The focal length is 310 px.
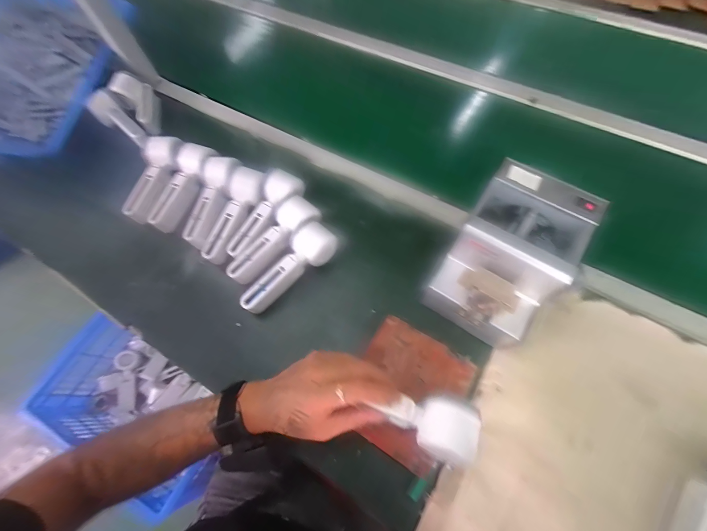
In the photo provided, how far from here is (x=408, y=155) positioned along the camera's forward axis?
1314mm

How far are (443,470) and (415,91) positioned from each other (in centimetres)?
122.7

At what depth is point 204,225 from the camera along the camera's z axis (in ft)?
1.554

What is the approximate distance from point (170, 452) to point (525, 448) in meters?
0.418

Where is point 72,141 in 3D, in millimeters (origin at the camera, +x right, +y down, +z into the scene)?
(-498, -220, 544)

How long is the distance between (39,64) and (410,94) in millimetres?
1056

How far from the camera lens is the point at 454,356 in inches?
15.33

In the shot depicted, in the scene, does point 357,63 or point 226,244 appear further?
point 357,63

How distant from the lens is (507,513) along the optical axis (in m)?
0.353

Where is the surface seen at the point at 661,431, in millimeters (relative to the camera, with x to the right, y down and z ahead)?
(376, 203, 375)

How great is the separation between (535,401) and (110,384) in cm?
98.7

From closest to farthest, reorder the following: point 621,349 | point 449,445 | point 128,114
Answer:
point 449,445 < point 621,349 < point 128,114

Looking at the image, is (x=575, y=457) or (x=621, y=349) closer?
(x=575, y=457)

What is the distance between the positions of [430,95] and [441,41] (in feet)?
1.080

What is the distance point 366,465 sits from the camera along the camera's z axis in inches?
15.02

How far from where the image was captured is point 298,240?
45.6 cm

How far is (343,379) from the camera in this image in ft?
1.036

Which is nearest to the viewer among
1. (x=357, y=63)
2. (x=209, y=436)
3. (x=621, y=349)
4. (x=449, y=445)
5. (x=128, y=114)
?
(x=449, y=445)

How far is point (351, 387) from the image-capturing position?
310mm

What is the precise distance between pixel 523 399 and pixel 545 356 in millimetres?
68

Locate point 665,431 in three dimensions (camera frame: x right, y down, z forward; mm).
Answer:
(381, 202, 375)

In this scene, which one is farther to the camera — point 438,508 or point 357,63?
point 357,63

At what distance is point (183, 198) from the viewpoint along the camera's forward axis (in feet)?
1.751
